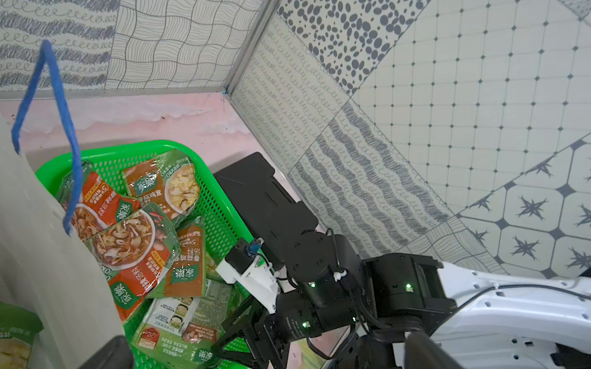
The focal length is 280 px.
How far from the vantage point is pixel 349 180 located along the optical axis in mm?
800

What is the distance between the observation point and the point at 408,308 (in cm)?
30.0

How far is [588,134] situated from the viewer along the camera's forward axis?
0.526 meters

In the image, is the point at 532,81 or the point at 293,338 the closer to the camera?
the point at 293,338

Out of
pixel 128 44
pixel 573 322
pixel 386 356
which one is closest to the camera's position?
pixel 573 322

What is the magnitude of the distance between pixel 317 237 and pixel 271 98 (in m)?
0.657

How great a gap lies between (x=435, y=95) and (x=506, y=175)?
0.203m

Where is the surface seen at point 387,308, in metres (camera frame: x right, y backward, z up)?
(0.097, -0.313, -0.126)

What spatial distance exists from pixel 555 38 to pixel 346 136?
0.406 m

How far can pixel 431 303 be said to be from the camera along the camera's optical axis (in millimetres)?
307

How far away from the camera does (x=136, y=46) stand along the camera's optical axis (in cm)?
61.5

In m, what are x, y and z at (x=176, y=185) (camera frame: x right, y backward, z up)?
(-0.218, -0.501, -0.001)

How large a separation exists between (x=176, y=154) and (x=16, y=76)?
13.10 inches

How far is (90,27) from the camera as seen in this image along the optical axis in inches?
20.41

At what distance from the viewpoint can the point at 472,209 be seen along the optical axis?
2.124ft

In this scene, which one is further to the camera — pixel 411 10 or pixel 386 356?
pixel 411 10

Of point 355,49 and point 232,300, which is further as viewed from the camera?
point 355,49

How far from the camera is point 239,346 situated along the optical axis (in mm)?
385

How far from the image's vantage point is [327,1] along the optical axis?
720 mm

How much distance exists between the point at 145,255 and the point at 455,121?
0.638m

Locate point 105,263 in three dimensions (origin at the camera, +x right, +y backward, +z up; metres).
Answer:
(-0.276, -0.383, -0.107)

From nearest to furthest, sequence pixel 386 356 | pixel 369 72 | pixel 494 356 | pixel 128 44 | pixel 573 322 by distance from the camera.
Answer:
1. pixel 573 322
2. pixel 494 356
3. pixel 386 356
4. pixel 128 44
5. pixel 369 72

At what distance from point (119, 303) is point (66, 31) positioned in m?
0.477
